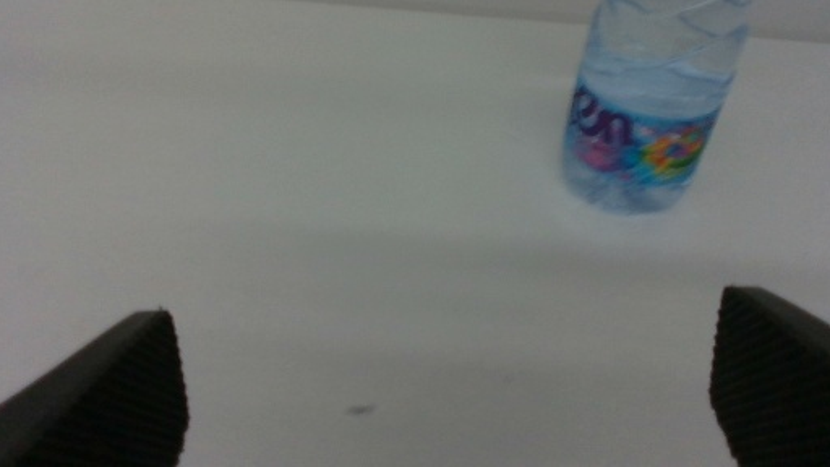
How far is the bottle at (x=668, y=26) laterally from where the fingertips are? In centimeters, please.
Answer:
right 9.3
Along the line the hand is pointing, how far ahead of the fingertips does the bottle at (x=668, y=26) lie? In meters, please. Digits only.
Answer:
0.198
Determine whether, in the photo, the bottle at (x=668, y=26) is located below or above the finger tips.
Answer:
above
